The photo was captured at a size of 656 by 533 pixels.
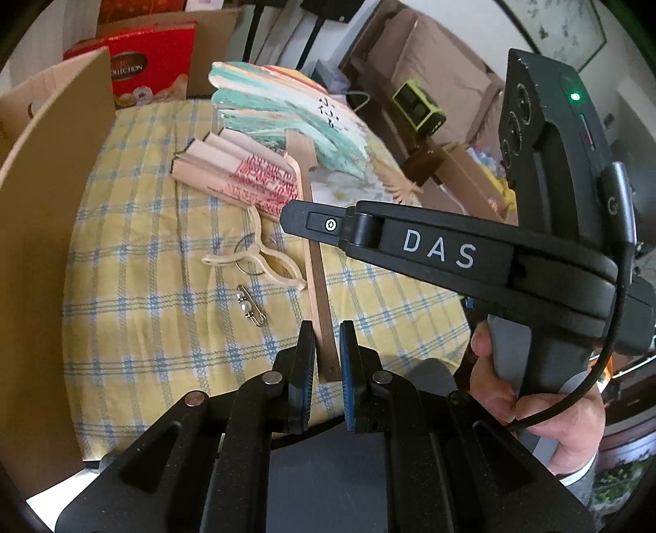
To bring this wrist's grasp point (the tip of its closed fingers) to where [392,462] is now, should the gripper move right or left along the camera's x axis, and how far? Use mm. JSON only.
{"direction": "right", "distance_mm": 16}

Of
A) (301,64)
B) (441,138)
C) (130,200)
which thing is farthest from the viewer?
(441,138)

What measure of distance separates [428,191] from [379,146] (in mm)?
423

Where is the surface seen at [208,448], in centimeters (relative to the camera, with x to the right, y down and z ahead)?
(-3.5, 5.5, 5.4)

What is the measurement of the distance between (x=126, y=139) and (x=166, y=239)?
16.1 centimetres

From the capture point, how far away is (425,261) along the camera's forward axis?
0.07 metres

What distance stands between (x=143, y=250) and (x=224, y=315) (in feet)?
0.30

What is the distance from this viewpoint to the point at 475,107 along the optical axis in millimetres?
862

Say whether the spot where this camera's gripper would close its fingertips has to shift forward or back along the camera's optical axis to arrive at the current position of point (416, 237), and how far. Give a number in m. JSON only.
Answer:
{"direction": "back", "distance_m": 0.063}

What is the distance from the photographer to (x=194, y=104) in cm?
26.4

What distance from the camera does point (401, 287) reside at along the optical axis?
0.27 meters

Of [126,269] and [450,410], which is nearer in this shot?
[450,410]

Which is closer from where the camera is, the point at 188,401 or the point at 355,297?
the point at 188,401

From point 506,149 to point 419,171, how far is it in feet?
1.60

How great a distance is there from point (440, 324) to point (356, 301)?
116 mm

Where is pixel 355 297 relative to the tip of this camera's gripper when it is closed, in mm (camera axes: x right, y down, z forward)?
(29, -3, 107)

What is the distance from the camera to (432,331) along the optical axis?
258 mm

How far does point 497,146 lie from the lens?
1058 mm

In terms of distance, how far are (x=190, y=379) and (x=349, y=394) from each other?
134mm

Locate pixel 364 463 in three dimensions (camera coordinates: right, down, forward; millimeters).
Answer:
(27, 136, 132)

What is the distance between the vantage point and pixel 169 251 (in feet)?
0.60

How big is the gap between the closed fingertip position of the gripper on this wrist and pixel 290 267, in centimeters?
9.5

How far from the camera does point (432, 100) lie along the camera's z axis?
504 mm

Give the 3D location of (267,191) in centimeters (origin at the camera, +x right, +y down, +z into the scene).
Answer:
(-5.3, -6.8, 22.4)

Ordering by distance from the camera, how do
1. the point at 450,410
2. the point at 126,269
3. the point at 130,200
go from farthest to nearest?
the point at 130,200 → the point at 126,269 → the point at 450,410

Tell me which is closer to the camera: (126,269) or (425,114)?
(126,269)

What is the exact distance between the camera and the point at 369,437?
14.3cm
